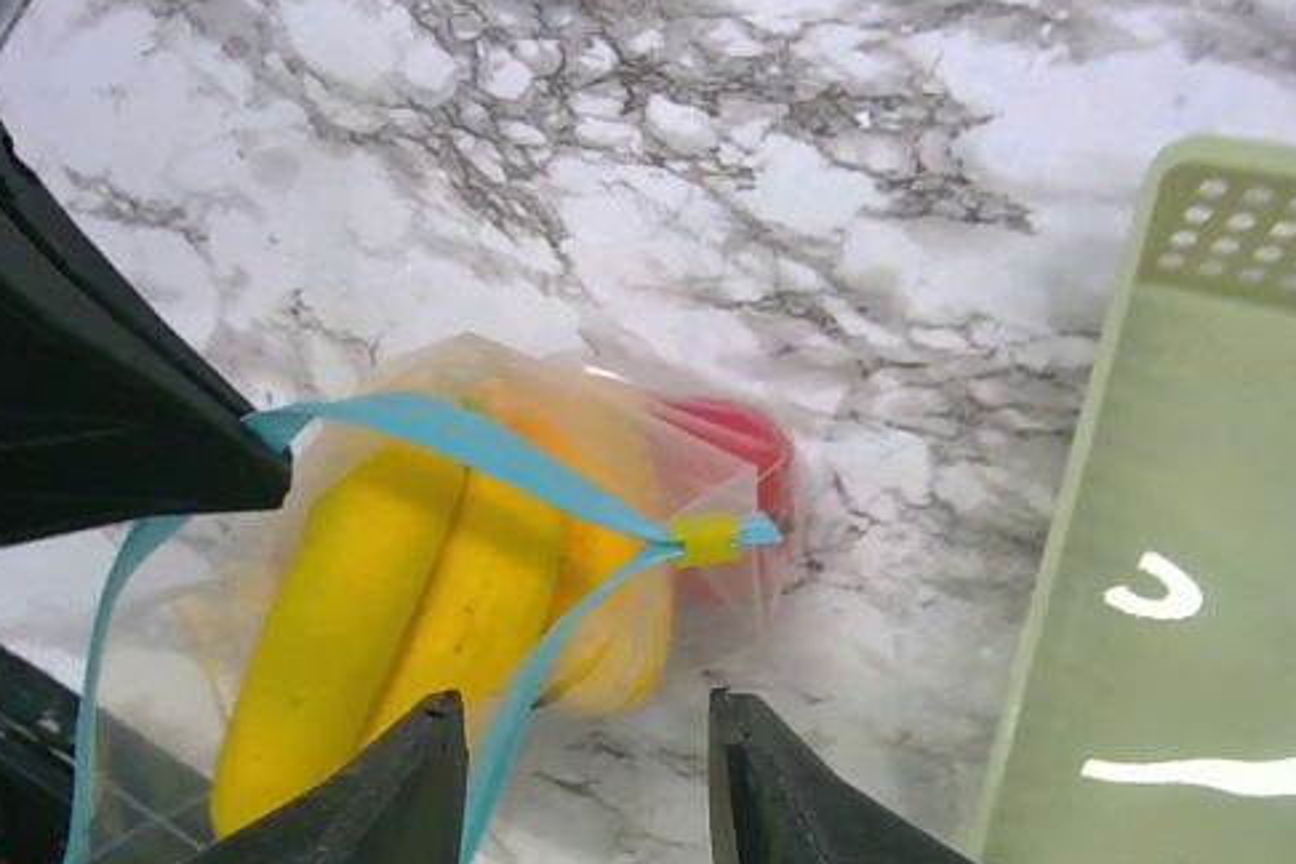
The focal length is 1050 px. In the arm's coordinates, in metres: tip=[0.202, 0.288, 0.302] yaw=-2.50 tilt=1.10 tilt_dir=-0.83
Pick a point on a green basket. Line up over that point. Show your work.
Green basket: pixel (1244, 694)
Spot straight below the gripper: (763, 782)
Gap right in the image ≈ 0.182 m
Gap up in the image ≈ 0.029 m
Image right, in the arm's axes = (cos(yaw), sin(yaw)) = (cos(-2.50), sin(-2.50)) = (-0.801, -0.598)
Image up, in the arm's axes = (-sin(yaw), cos(yaw)) = (0.598, -0.801)
Move = gap right × image right + gap up × image up = 0.182 × (-0.801, -0.598) + 0.029 × (0.598, -0.801) = (-0.128, -0.132) m
Target = tip + move = (0.202, 0.288) + (-0.128, -0.132) = (0.074, 0.156) m
Distance to move = √((-0.128)² + (-0.132)²) = 0.184 m
Already lined up (within 0.02 m)? 0.184 ≥ 0.02, so no
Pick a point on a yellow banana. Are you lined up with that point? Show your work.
Yellow banana: pixel (372, 545)
Spot straight below the gripper: (763, 782)
Gap right in the image ≈ -0.083 m
Gap up in the image ≈ 0.056 m
Image right, in the arm's axes = (cos(yaw), sin(yaw)) = (cos(-2.50), sin(-2.50)) = (-0.801, -0.598)
Image up, in the arm's axes = (-sin(yaw), cos(yaw)) = (0.598, -0.801)
Move = gap right × image right + gap up × image up = -0.083 × (-0.801, -0.598) + 0.056 × (0.598, -0.801) = (0.100, 0.005) m
Target = tip + move = (0.202, 0.288) + (0.100, 0.005) = (0.302, 0.293) m
Distance to move = √(0.100² + 0.005²) = 0.100 m
Lined up (within 0.02 m)? 0.100 ≥ 0.02, so no
